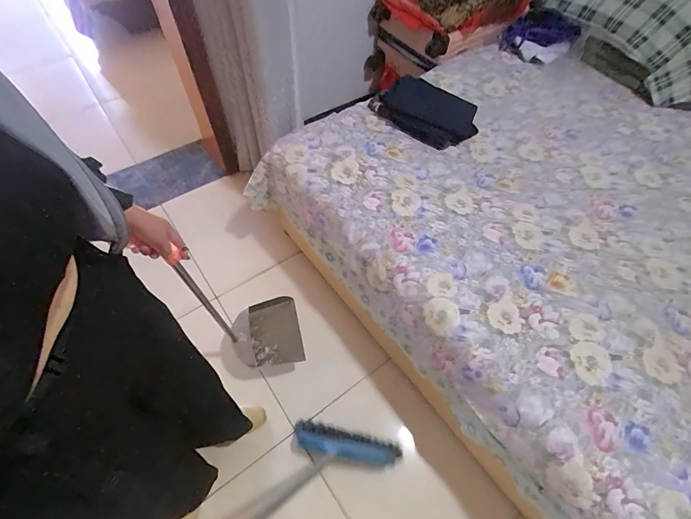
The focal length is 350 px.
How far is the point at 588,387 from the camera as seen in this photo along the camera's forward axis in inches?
31.55

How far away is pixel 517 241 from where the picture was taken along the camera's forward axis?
1010 millimetres

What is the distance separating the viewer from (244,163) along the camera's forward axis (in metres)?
1.717

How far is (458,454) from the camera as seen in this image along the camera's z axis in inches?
47.02

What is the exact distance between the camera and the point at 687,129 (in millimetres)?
1341

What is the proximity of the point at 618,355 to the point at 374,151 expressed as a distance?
87.4cm

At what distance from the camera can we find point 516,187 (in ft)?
3.717

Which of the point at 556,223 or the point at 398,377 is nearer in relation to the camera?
the point at 556,223

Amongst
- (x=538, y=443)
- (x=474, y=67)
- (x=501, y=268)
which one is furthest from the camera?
(x=474, y=67)

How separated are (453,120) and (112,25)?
2181 mm

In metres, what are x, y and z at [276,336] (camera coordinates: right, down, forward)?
(-0.244, 0.273, 1.231)

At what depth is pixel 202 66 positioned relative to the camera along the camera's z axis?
4.123ft

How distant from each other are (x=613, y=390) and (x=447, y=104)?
3.129 feet

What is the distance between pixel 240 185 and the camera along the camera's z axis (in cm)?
167.6

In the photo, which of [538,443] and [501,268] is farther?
[501,268]

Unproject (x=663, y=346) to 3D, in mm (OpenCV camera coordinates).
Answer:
(786, 214, 855)

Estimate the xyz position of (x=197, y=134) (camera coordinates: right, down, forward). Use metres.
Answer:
(-0.974, -0.824, 2.282)

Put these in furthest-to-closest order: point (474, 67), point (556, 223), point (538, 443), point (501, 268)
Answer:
point (474, 67) > point (556, 223) > point (501, 268) > point (538, 443)

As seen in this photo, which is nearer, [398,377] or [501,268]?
[501,268]

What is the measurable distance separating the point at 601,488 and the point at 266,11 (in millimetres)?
1386

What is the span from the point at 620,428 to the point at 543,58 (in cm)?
146.5

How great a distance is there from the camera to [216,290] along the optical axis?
4.884ft

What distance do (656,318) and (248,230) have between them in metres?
1.460
